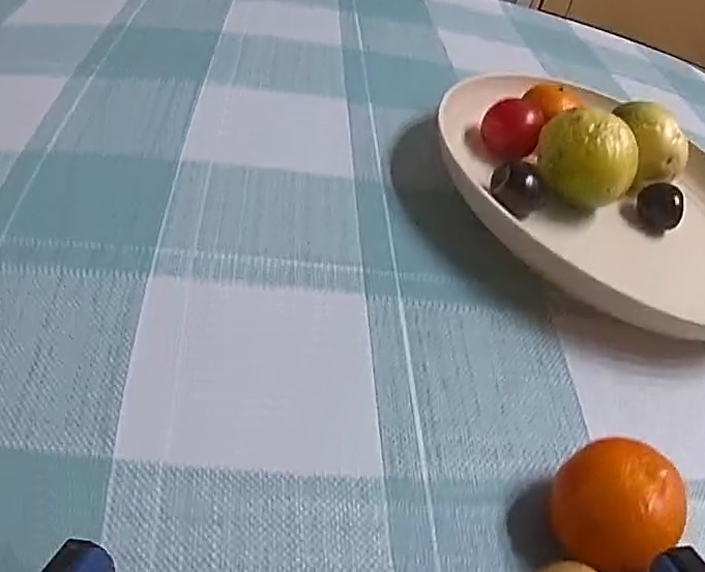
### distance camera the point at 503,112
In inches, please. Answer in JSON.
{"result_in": 11.8}

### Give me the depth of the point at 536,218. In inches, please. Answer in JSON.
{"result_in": 11.0}

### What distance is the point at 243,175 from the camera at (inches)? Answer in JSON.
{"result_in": 10.5}

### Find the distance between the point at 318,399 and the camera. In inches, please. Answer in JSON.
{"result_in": 7.5}

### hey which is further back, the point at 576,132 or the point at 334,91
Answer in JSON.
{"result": "point at 334,91"}

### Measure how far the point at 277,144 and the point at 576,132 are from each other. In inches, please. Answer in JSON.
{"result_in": 5.3}

